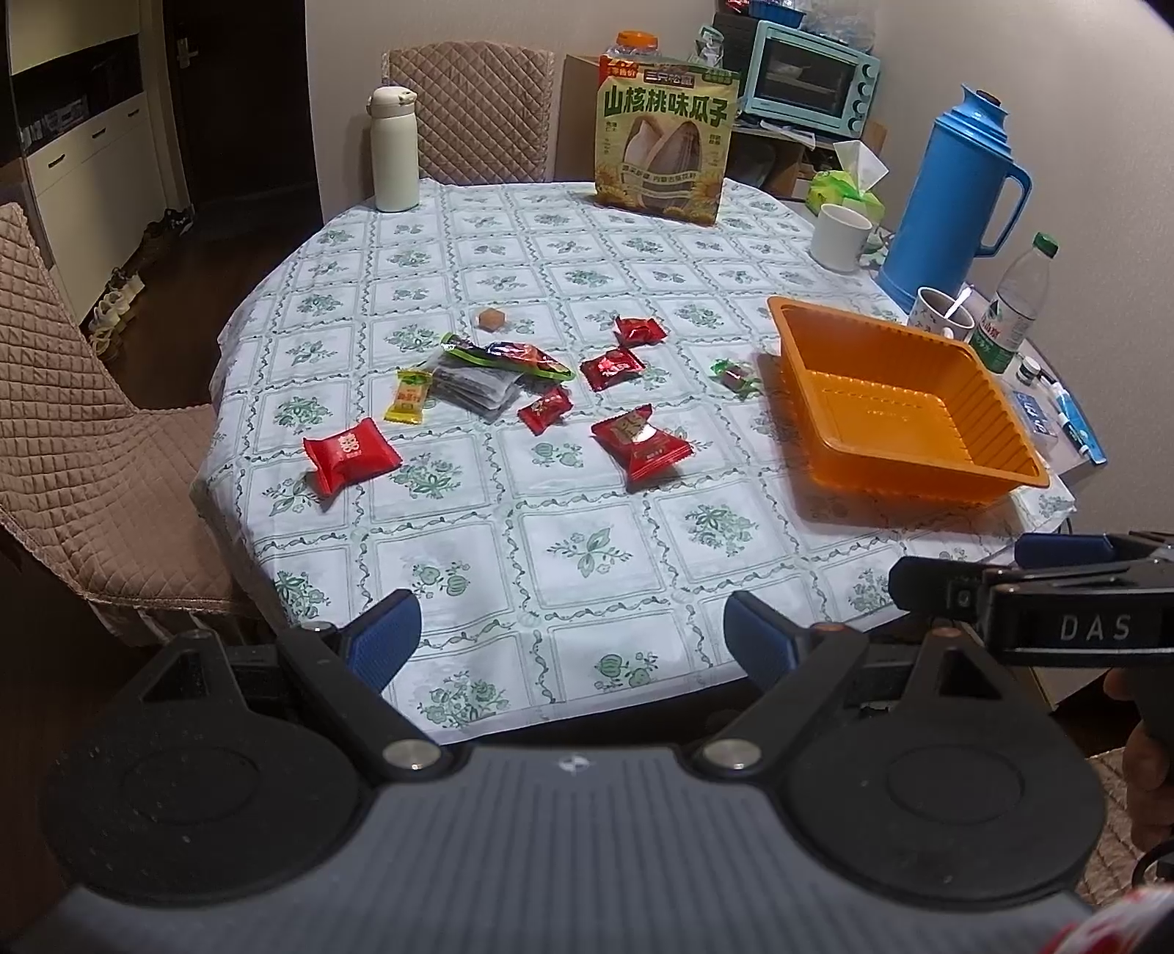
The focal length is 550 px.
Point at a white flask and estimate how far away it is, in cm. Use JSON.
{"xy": [395, 151], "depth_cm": 64.5}
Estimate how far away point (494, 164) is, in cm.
127.5
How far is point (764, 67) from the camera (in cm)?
113.2
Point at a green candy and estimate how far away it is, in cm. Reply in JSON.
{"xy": [736, 375], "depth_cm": 49.1}
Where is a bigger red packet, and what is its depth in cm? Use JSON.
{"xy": [640, 441], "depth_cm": 39.8}
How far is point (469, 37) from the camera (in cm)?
113.7
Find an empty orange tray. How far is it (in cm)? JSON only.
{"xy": [910, 401], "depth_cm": 51.8}
